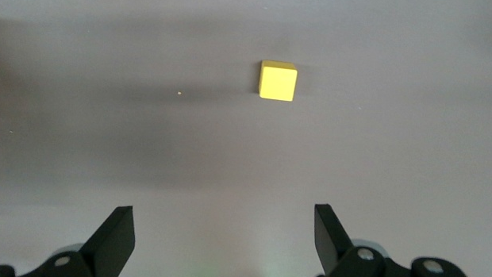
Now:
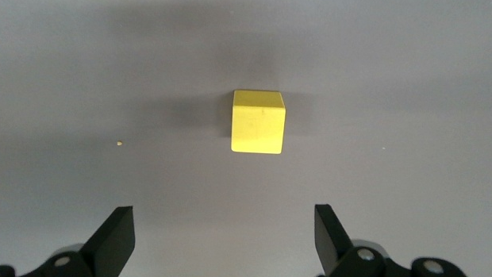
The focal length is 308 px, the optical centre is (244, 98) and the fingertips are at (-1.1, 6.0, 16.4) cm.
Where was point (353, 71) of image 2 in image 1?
[343, 52]
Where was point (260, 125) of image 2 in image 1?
[279, 80]
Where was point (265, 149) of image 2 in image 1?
[281, 97]
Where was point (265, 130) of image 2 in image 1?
[282, 84]
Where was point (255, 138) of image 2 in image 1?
[275, 89]
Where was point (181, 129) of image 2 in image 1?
[223, 85]
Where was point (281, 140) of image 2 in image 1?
[293, 92]
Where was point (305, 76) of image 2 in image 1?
[311, 54]
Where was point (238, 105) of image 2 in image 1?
[265, 66]
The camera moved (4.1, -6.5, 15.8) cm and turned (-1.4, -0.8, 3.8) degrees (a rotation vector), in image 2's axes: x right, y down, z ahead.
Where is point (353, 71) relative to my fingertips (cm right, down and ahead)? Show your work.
Match in image 1: (343, 52)
Lens distortion: small
Without the rotation = (343, 52) rotated by (1.4, 0.8, -3.8) degrees = (345, 37)
Parallax in y = 37 - 71 = -34 px
Pixels from centre = 37 - 98 = -61 px
Depth = (focal length * move down - pixels from centre * move ahead) / parallax = (308 * (-6.5) - (-61) * 15.8) / (-34) = (-2002 - (-963.8)) / (-34) = -1038.2 / (-34) = 30.5 cm
Right of the camera = (x - centre x) * depth / focal length = (353 - 244) * 30.5 / 308 = 10.8 cm
Down from the camera = (y - centre y) * depth / focal length = (71 - 98) * 30.5 / 308 = -2.7 cm
From the fingertips = (right, down, depth) - fingertips = (10.8, -2.7, 30.5) - (-1.1, 6.0, 16.4) = (11.9, -8.7, 14.1) cm
If I closed now, would that point be between the fingertips? no
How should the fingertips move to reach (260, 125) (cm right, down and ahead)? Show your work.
Match in image 1: (279, 80)
Lens distortion: small
Without the rotation = (279, 80) rotated by (1.4, 0.8, -3.8) degrees = (282, 70)
Parallax in y = 70 - 125 = -55 px
Pixels from centre = 70 - 98 = -28 px
Depth = (focal length * move down - pixels from centre * move ahead) / parallax = (308 * (-6.5) - (-28) * 15.8) / (-55) = (-2002 - (-442.4)) / (-55) = -1559.6 / (-55) = 28.4 cm
Right of the camera = (x - centre x) * depth / focal length = (260 - 244) * 28.4 / 308 = 1.5 cm
Down from the camera = (y - centre y) * depth / focal length = (125 - 98) * 28.4 / 308 = 2.5 cm
From the fingertips = (right, down, depth) - fingertips = (1.5, 2.5, 28.4) - (-1.1, 6.0, 16.4) = (2.6, -3.5, 12.0) cm
If I closed now, would that point be between the fingertips? no
